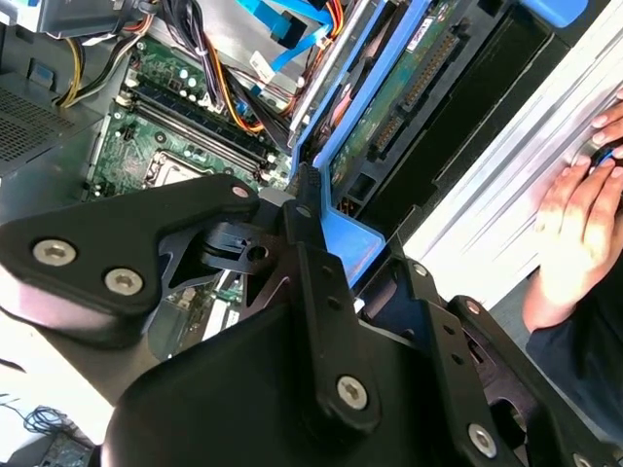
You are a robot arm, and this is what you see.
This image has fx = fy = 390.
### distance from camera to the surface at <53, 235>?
6.9 cm

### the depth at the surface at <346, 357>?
7.2 cm

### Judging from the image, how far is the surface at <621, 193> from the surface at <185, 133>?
42.5 cm

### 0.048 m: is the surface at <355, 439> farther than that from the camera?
yes

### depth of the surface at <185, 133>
37.5 cm

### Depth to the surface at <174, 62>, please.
35.1 cm

